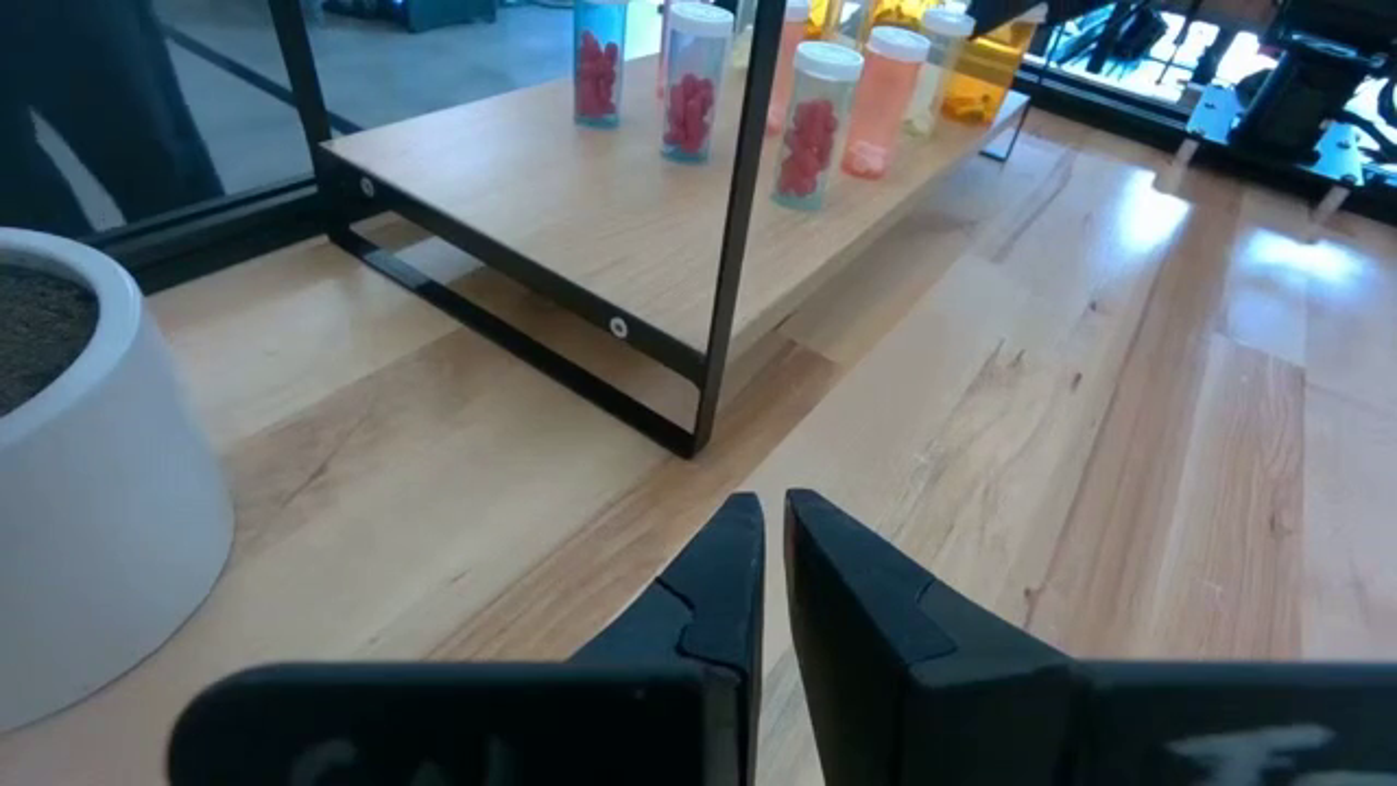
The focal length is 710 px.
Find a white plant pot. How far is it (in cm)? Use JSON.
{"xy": [114, 492], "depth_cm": 14.3}
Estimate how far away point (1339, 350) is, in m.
0.369
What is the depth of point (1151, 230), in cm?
45.2
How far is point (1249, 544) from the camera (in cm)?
25.3
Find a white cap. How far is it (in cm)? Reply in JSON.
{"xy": [826, 62], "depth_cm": 24.8}
